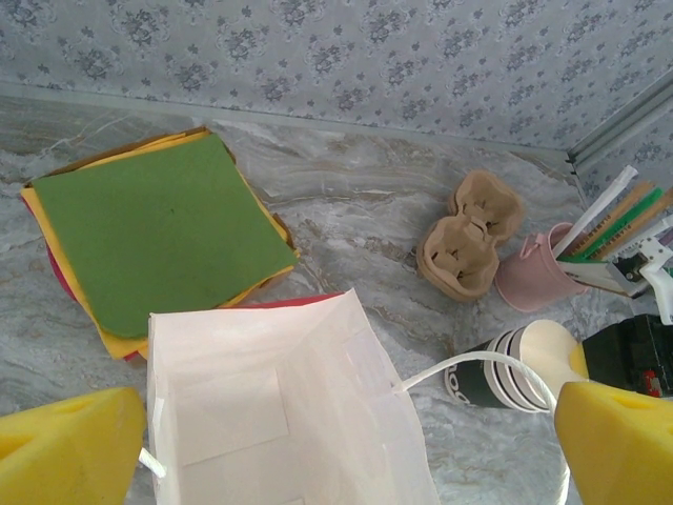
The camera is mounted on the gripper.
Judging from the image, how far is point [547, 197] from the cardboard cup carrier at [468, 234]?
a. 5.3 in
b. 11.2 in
b
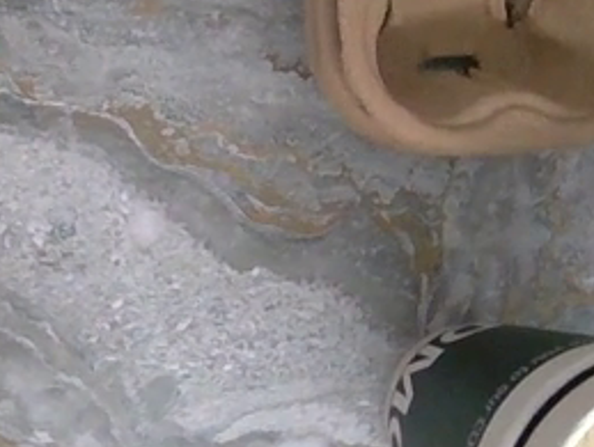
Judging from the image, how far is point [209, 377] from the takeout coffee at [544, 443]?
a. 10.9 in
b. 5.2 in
b
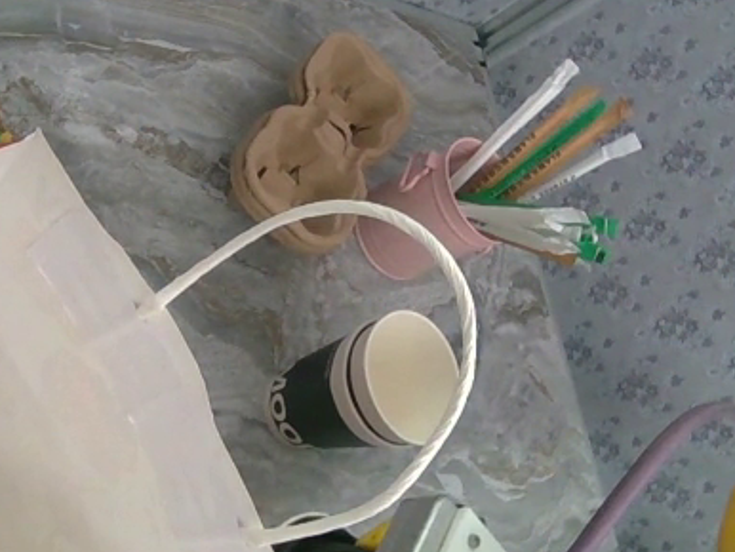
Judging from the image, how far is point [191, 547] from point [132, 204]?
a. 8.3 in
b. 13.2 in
b
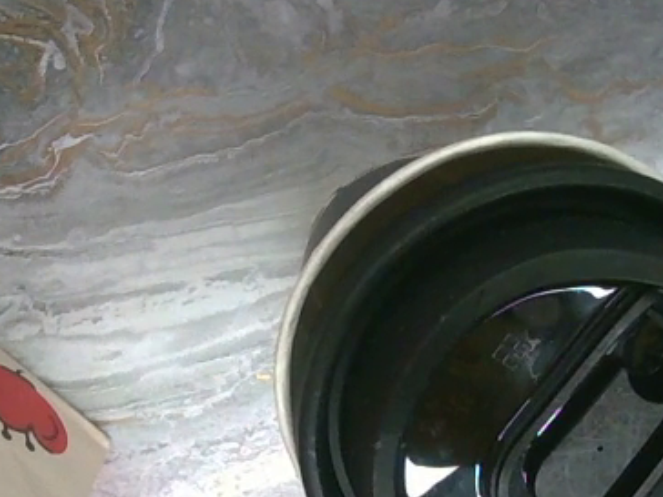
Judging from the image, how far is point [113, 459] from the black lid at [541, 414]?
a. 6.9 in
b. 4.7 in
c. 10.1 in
a
